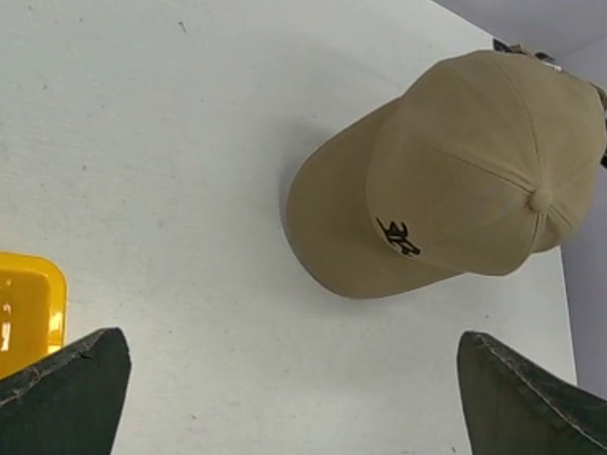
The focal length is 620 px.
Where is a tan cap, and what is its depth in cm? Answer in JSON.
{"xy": [468, 175], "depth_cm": 43.1}
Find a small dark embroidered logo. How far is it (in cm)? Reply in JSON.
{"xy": [397, 233], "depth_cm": 49.3}
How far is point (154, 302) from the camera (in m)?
0.473
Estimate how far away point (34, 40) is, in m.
0.448
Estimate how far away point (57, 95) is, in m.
0.453
